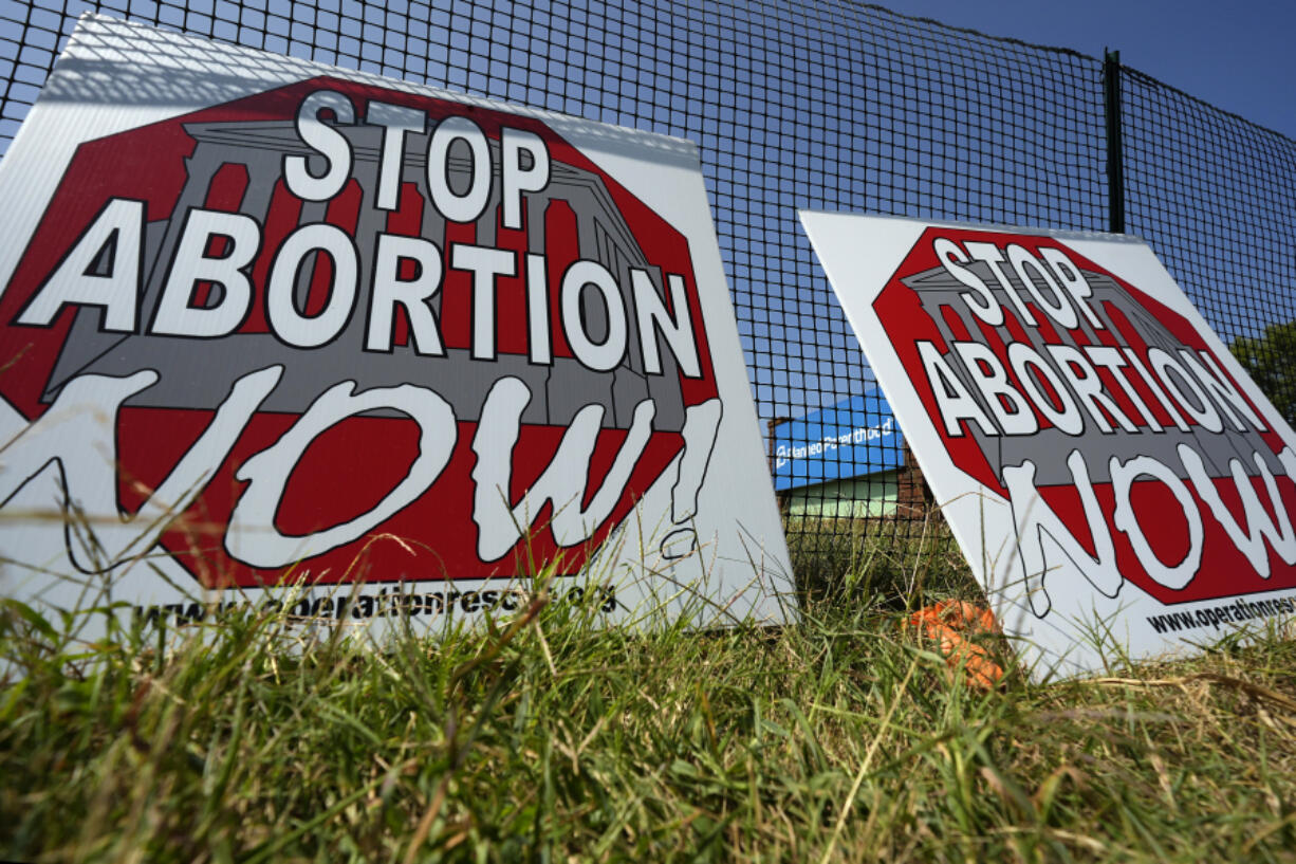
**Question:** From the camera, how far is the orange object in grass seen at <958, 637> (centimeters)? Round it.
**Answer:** 91 centimeters

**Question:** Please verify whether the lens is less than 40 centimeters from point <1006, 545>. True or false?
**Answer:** False

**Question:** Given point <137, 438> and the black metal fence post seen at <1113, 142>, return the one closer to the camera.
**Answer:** Point <137, 438>

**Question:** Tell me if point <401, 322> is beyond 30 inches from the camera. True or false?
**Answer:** True

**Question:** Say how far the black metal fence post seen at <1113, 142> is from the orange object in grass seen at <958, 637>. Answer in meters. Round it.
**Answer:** 1.66 meters

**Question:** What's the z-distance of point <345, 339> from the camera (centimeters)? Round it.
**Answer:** 101 centimeters

